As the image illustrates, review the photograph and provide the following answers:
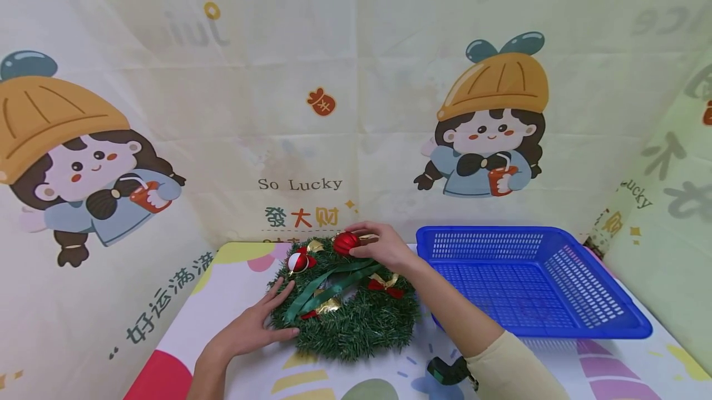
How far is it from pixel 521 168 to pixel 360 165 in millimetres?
378

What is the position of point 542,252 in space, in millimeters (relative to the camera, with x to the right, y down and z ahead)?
(444, 141, 615)

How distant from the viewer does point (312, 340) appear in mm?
454

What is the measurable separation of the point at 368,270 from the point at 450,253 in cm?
22.3

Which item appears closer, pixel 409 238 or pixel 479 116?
pixel 479 116

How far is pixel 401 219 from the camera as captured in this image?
68.0cm

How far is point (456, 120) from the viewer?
549 mm

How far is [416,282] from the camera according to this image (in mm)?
405

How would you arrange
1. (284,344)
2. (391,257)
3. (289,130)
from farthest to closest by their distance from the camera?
(289,130)
(284,344)
(391,257)

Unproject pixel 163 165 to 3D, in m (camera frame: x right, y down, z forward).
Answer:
(-0.444, -0.088, 0.590)

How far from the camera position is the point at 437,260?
2.114 feet

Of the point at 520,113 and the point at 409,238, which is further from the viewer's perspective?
the point at 409,238

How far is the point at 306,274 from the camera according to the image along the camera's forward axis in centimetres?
56.2

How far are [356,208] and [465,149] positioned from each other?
30.3cm

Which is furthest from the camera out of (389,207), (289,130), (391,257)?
(389,207)

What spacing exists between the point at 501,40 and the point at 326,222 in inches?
22.40

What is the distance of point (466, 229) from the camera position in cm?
61.4

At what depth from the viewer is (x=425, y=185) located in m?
0.636

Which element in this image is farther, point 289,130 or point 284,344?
point 289,130

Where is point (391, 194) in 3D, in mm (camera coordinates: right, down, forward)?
(87, -16, 652)

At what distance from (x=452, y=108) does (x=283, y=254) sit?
572 millimetres

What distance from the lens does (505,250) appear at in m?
0.640

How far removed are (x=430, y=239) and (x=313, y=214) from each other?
30.6cm
